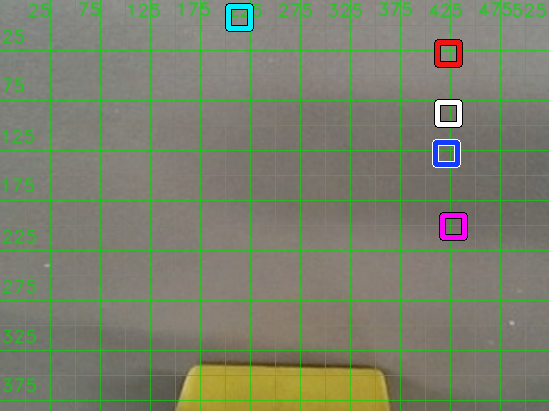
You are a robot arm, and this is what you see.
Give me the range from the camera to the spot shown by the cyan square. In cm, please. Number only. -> 16.1
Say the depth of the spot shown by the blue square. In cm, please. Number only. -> 16.6
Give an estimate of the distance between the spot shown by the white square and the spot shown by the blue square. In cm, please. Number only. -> 0.9
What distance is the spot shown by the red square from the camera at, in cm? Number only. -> 15.9
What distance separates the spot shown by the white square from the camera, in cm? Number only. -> 16.3
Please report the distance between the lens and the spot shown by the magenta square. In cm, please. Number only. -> 17.1
